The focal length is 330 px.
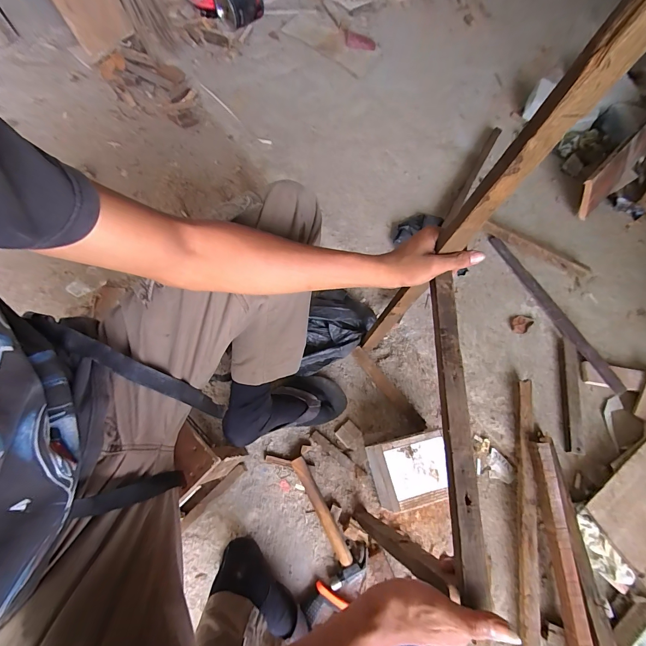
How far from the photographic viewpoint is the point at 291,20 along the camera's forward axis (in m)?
1.193

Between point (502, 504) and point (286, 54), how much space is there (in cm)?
148.9

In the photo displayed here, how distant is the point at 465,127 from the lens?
1098mm

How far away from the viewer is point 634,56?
7.99 inches

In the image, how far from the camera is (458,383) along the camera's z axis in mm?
366

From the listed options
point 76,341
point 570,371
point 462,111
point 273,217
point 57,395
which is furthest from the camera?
point 462,111

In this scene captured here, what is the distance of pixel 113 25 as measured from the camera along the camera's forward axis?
106.7 cm

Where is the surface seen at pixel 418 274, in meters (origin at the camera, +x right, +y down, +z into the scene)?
(0.120, -0.061, 0.411)

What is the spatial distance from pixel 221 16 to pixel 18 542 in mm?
1519

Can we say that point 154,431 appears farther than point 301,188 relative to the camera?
No

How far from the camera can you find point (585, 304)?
0.830 m

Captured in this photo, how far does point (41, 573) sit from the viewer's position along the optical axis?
0.321 m

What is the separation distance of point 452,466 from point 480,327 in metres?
0.543

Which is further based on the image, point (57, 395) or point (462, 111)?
point (462, 111)

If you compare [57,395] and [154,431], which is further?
[154,431]

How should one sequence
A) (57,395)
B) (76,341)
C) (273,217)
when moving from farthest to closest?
(273,217)
(76,341)
(57,395)

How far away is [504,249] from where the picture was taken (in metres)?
0.878

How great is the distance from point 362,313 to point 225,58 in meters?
1.003

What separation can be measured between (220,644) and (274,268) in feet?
1.574

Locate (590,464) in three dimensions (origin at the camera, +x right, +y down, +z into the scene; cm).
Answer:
(57.0, 30.2, 68.4)

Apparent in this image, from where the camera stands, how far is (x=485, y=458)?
0.712 meters

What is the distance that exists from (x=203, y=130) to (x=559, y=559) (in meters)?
1.399

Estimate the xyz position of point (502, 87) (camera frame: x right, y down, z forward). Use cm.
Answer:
(66.2, -86.2, 120.3)
